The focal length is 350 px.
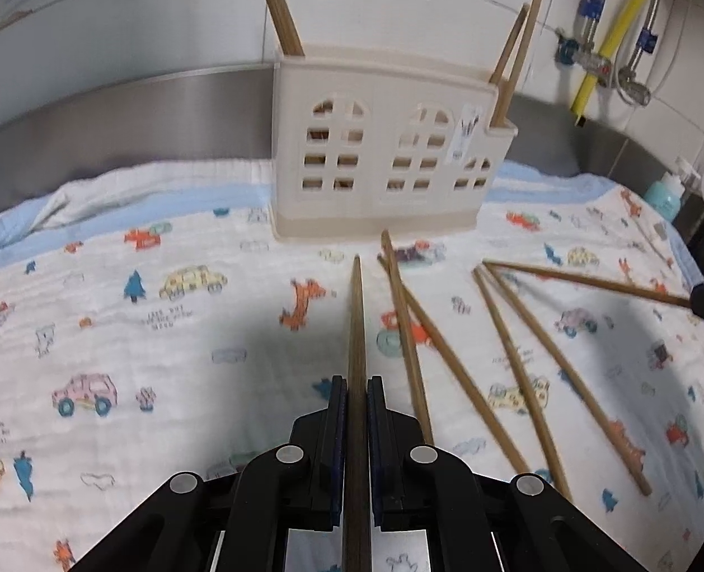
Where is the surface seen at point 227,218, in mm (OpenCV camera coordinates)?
(-106, -58, 277)

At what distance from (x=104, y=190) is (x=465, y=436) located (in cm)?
34.9

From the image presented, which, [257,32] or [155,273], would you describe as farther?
[257,32]

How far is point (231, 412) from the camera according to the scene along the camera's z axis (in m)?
0.171

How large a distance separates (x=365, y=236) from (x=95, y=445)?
0.805ft

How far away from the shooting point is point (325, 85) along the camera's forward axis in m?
0.177

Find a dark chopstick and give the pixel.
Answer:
[357,318]

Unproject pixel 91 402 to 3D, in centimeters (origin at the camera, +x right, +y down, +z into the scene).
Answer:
(-15.7, 6.8, 15.5)

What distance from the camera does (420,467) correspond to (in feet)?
0.232

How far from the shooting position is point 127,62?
8.53 inches

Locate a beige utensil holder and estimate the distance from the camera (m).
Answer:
[383,150], 0.222 m

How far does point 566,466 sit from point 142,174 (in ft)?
1.334

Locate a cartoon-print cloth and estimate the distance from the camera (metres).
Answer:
(131, 329), 0.192 metres

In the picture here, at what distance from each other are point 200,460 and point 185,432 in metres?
0.018

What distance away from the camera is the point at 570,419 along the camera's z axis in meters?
0.191

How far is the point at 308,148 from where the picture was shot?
0.210 metres

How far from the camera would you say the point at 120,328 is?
0.191 metres

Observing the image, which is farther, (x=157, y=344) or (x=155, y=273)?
(x=155, y=273)

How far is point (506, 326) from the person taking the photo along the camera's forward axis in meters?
0.239

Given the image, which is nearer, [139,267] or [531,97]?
[139,267]
